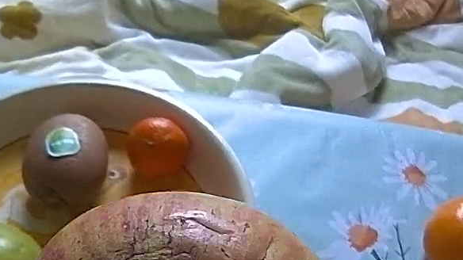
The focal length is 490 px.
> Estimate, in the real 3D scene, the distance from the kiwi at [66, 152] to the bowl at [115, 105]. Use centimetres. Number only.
6.1
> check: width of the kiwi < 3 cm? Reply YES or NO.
NO
